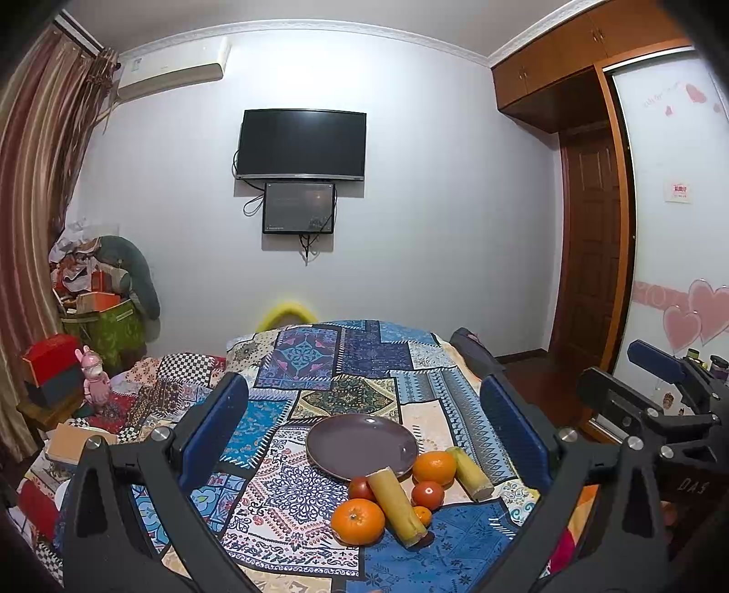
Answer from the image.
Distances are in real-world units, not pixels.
(1) I'm wondering how far the spot at (357, 192) is from the spot at (374, 434).
Solution: About 1.40 metres
(2) depth from camera for the spot at (374, 434)
Solution: About 0.48 metres
(3) Give the 3D distance separating the spot at (336, 531) and the spot at (495, 279).
Solution: About 1.99 metres
(4) closer one? the spot at (336, 531) / the spot at (316, 292)
Solution: The spot at (336, 531)
